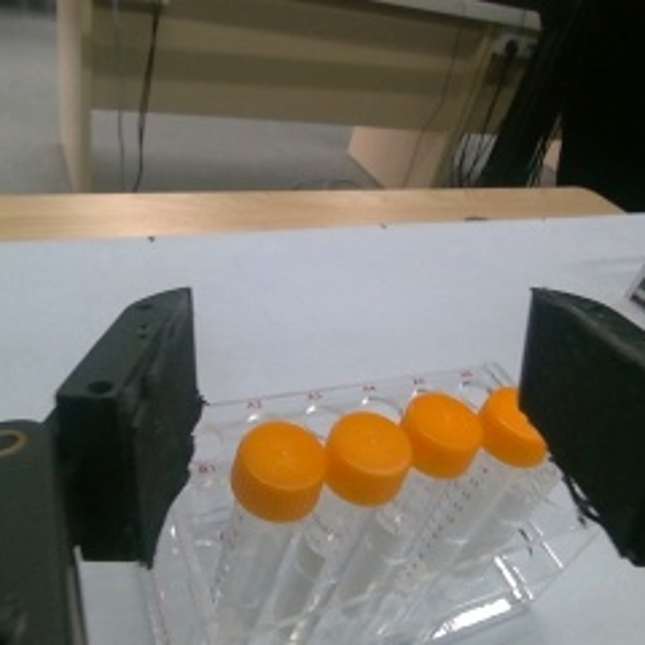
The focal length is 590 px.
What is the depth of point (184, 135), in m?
2.240
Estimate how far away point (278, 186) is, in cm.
205.7
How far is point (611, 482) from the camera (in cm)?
8.4
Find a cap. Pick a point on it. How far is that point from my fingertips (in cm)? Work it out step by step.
Where the fingertips would meet: pixel (352, 332), depth ≈ 11.2 cm
Cap: pixel (278, 463), depth ≈ 13.1 cm
Ahead = object depth − fingertip depth = 13.1 − 11.2 = 1.9 cm
Right of the fingertips ≈ -1.5 cm
Down from the fingertips ≈ 3.0 cm
Total distance = √(ahead² + right² + down²) = √(1.9² + (-1.5)² + 3.0²) = 3.9 cm
